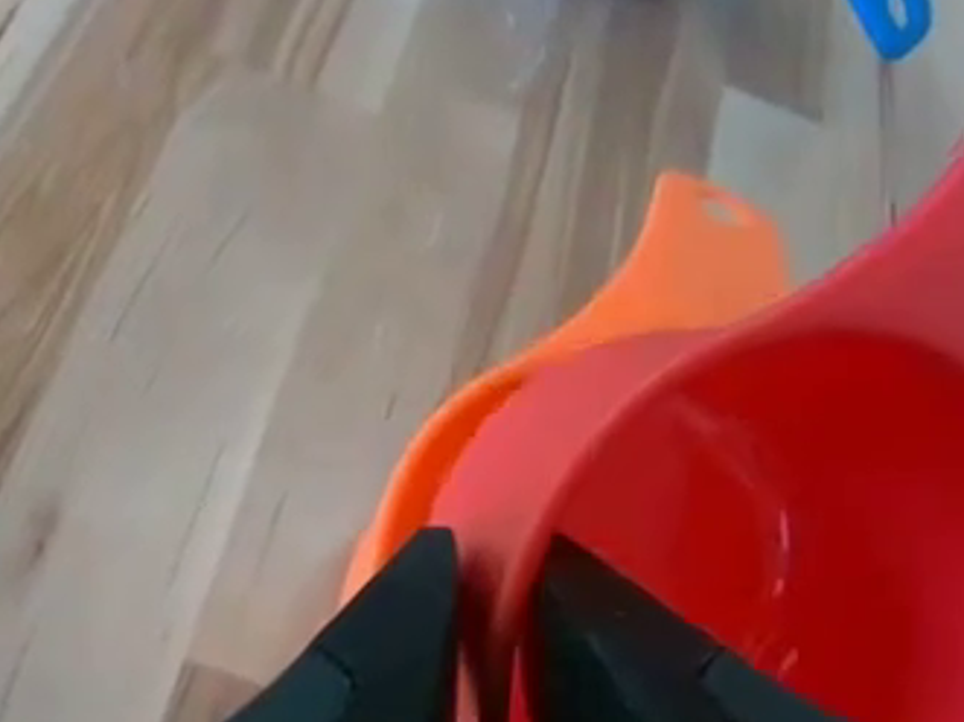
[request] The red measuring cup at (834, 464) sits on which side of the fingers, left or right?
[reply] right
